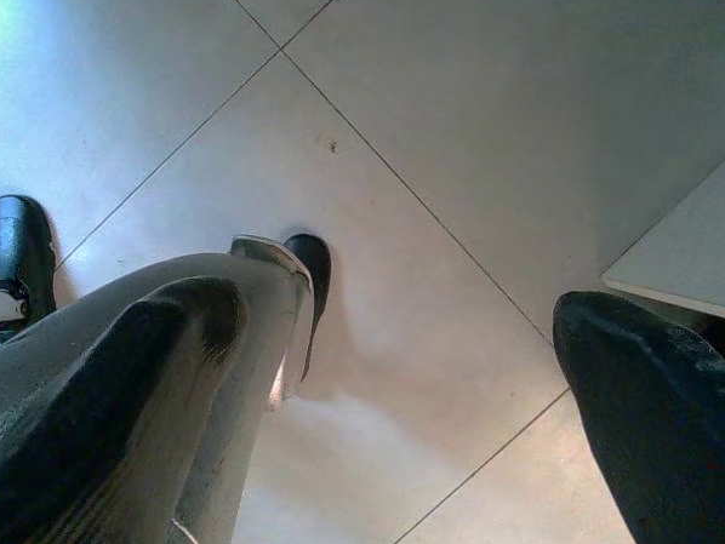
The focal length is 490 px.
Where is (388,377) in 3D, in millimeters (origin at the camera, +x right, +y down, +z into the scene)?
(34, 142, 668)

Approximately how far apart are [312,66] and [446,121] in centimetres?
18.0

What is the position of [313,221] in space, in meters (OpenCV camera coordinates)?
(-0.063, -0.064, 0.626)

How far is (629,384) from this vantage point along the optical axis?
75 millimetres

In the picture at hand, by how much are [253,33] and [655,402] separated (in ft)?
2.048

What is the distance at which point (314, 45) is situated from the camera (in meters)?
0.592

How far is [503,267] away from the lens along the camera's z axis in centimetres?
65.7

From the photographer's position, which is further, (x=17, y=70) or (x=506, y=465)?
(x=506, y=465)

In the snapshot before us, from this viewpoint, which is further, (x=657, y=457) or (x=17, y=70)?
(x=17, y=70)

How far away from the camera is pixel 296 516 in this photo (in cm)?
70.2

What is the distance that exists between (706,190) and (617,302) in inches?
25.06

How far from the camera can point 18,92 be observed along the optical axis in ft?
1.921

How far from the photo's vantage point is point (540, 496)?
0.711 metres

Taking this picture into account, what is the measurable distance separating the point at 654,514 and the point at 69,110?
69.5cm

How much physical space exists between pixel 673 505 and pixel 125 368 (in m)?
0.077

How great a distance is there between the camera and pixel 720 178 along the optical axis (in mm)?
590

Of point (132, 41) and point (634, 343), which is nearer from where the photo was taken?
point (634, 343)

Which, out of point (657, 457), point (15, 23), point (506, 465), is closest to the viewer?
point (657, 457)

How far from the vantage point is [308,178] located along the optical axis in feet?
2.026

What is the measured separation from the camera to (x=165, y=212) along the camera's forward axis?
0.619 m

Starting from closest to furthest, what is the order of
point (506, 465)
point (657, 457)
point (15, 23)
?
point (657, 457) → point (15, 23) → point (506, 465)

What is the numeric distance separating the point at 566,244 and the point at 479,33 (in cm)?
29.5

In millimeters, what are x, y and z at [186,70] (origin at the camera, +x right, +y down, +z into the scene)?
(-214, -244, 590)
